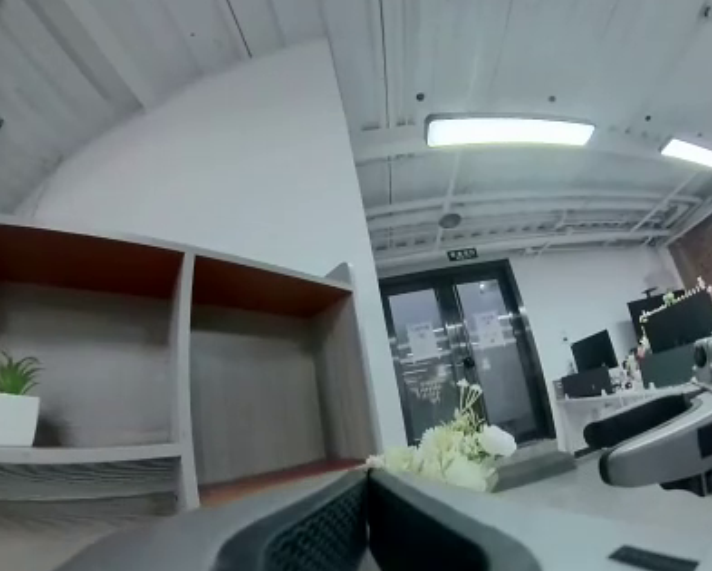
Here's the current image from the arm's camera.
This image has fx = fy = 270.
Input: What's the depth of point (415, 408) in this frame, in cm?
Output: 274.1
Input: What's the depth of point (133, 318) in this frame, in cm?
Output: 31.4
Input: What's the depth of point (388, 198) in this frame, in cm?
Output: 243.4
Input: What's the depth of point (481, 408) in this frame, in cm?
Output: 264.3
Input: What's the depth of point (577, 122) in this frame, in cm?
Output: 133.6
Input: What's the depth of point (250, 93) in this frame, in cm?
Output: 106.4
